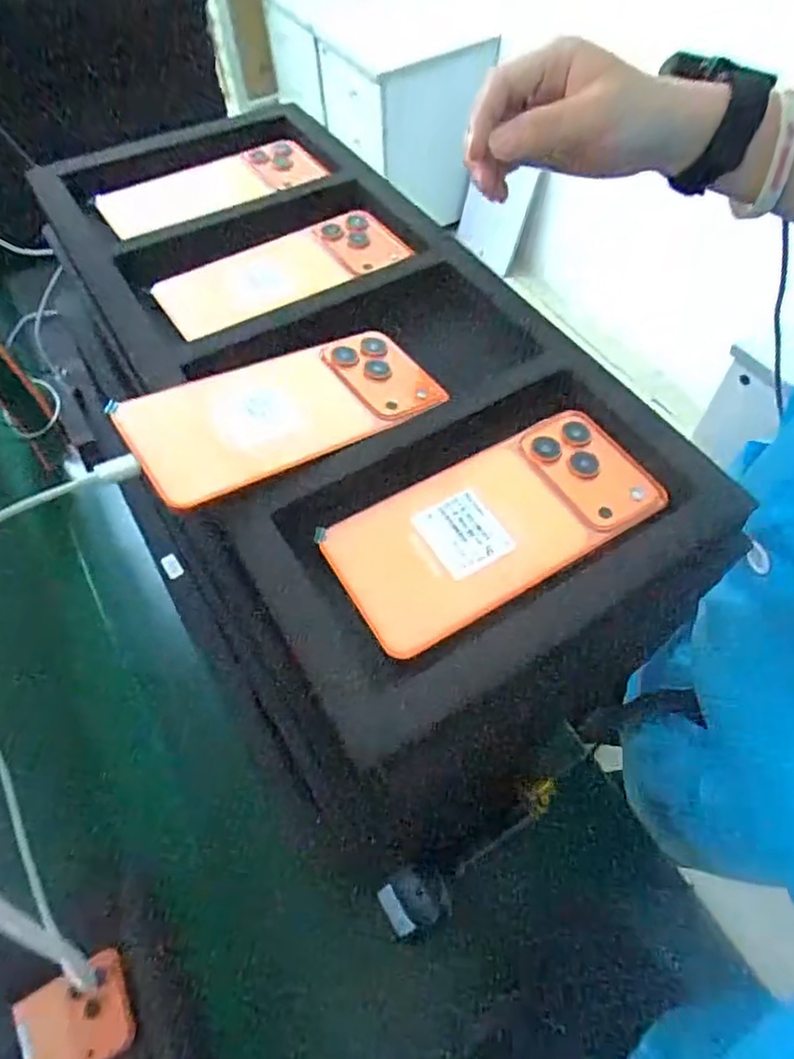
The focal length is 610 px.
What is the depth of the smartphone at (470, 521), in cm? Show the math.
Edges: (354, 607), (622, 448)
Physical size across the view ≈ 15.2 cm
Apparent size = √((622 − 354)² + (607 − 448)²) = 312 px
Depth = focal length × physical size ÷ apparent size = 610 × 15.2 ÷ 312 = 29.7 cm
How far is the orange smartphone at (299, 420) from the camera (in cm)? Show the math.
Edges: (139, 466), (409, 356)
Physical size across the view ≈ 15.3 cm
Apparent size = √((409 − 139)² + (466 − 356)²) = 292 px
Depth = focal length × physical size ÷ apparent size = 610 × 15.3 ÷ 292 = 32.0 cm
